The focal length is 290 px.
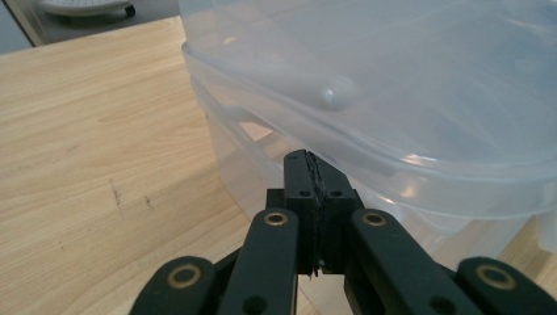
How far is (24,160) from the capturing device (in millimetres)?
251

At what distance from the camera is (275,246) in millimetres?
63

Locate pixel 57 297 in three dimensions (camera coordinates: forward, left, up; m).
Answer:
(0.184, 0.145, -0.091)

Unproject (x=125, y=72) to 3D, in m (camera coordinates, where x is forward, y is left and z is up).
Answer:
(0.341, 0.185, 0.102)

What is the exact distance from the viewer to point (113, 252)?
0.672 ft

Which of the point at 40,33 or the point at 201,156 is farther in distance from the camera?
the point at 40,33

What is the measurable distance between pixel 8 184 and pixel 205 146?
162mm

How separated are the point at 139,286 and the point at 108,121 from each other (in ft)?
0.579

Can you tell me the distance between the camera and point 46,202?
22.7cm

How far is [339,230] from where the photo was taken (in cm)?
8.1

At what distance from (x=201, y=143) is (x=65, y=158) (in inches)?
4.78

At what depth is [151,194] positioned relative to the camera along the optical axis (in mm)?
237

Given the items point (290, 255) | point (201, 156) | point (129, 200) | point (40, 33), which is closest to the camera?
point (290, 255)

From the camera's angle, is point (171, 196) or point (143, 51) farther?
point (143, 51)

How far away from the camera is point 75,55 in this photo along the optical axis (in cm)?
35.7

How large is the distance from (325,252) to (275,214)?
2.0 cm

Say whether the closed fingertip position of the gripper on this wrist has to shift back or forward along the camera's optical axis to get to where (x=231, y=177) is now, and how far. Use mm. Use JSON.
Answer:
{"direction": "forward", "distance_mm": 120}

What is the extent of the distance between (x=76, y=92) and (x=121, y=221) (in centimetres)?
18.4

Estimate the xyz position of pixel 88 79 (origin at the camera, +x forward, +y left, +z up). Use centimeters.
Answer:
(32.9, 22.1, 9.1)

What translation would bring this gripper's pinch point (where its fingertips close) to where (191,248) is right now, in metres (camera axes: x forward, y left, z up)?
(0.097, 0.074, -0.060)

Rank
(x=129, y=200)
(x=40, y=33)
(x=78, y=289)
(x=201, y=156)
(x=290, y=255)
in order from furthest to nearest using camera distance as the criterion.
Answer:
(x=40, y=33), (x=201, y=156), (x=129, y=200), (x=78, y=289), (x=290, y=255)

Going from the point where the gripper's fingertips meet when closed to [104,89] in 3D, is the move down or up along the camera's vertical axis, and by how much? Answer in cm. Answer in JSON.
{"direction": "up", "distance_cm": 8.3}

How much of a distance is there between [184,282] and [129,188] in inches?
8.39

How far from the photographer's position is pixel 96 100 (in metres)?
0.307

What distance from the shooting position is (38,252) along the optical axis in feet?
0.662

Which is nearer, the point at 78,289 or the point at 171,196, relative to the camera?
the point at 78,289

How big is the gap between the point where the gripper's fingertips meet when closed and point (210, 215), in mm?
137
